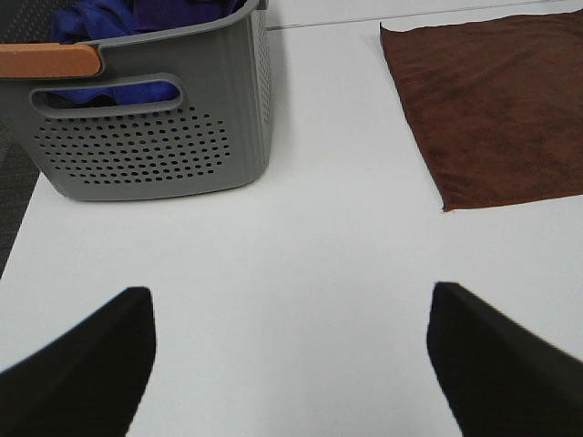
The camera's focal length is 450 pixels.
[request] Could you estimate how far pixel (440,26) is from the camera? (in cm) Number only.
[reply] 66.2
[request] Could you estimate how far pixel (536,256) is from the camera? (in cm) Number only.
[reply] 40.8
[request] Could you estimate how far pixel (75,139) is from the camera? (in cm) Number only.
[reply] 40.3
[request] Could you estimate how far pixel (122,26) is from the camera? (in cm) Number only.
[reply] 51.1
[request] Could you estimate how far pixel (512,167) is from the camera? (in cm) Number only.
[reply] 47.6
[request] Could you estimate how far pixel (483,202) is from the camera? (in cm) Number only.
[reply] 45.0
